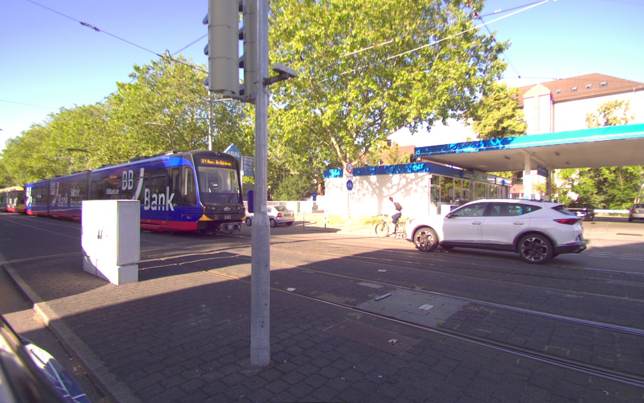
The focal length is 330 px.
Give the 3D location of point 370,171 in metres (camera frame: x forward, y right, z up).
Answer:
(26.66, 4.25, 2.25)

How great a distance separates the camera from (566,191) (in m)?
41.6

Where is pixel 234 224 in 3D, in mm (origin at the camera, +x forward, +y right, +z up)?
(13642, -3369, -947)

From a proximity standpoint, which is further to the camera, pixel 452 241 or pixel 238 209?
pixel 238 209

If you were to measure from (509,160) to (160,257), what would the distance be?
26714 mm

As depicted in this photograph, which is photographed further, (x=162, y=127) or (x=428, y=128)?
(x=162, y=127)

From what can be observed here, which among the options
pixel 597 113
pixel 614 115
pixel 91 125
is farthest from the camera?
pixel 597 113

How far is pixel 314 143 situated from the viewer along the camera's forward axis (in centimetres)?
2568

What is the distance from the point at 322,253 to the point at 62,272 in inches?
225

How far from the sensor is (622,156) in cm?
2401

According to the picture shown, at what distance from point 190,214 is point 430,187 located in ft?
56.6

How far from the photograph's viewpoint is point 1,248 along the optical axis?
10607 mm

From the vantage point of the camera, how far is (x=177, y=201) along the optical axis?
12.8 meters

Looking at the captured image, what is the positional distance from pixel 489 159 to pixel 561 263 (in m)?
20.4

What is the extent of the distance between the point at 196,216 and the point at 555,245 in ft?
35.4

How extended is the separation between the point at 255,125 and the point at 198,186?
11489 mm

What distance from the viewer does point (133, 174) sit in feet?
51.7

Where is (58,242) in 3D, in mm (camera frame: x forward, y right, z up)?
(11869, -9159, -1456)

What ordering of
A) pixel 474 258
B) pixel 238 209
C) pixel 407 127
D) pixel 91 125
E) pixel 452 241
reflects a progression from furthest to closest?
1. pixel 91 125
2. pixel 407 127
3. pixel 238 209
4. pixel 452 241
5. pixel 474 258

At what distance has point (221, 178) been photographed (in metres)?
15.1

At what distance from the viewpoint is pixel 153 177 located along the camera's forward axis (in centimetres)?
1411

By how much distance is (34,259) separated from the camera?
8.34m

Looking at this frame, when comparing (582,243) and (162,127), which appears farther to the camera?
(162,127)
